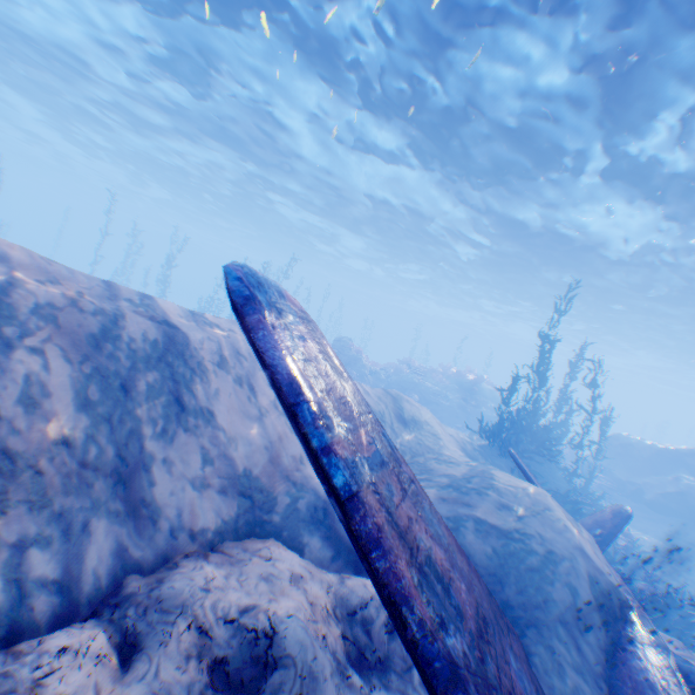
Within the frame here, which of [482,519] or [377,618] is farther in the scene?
[482,519]

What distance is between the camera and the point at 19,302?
12.6 ft

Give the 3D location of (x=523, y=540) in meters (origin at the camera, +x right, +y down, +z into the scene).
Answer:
(2.67, 2.93, 5.66)

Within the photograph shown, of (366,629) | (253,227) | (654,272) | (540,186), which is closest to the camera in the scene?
(366,629)

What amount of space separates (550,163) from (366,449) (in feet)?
51.4

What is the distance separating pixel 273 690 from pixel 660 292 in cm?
2871

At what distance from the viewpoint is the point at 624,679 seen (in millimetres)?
4594

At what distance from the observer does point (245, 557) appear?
405cm

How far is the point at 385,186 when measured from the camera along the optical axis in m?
21.7

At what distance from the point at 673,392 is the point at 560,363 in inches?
678

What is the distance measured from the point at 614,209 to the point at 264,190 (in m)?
24.2

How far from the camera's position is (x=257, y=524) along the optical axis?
15.3 ft

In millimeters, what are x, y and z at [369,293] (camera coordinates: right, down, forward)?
(4039, -9757, 67349)

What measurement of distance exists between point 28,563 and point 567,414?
807 inches

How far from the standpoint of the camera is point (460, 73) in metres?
11.7

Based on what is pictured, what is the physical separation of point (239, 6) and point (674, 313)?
99.6ft

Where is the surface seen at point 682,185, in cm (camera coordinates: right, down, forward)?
(1193, -576, 1305)

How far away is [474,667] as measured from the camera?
2849mm

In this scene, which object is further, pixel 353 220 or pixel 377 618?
pixel 353 220

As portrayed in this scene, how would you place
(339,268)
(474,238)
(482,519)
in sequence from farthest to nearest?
(339,268), (474,238), (482,519)

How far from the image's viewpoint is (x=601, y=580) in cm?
573

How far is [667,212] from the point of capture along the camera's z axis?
1484cm

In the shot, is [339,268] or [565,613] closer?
[565,613]
